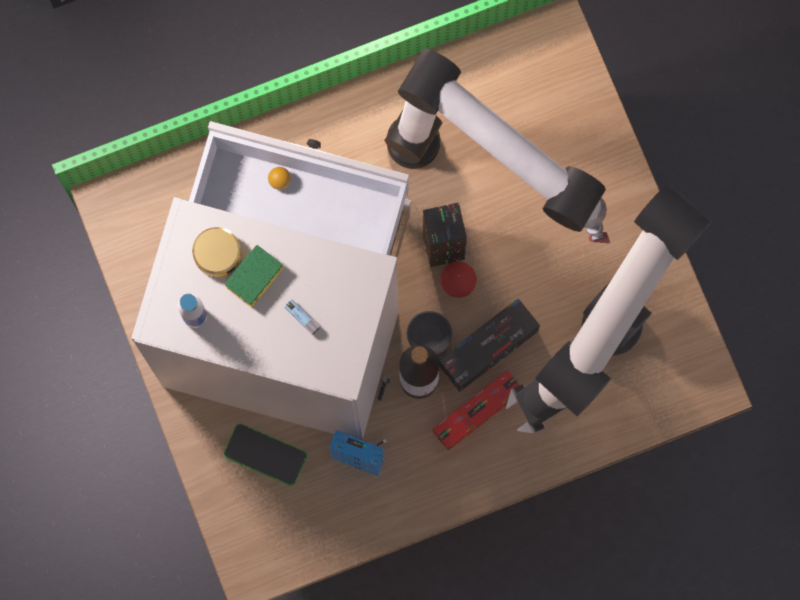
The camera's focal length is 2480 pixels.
The box at column 489, row 345 is at a depth of 483 centimeters.
The phone at column 265, row 454 is at a depth of 486 centimeters.
The spot at column 545, row 179 is at a depth of 445 centimeters.
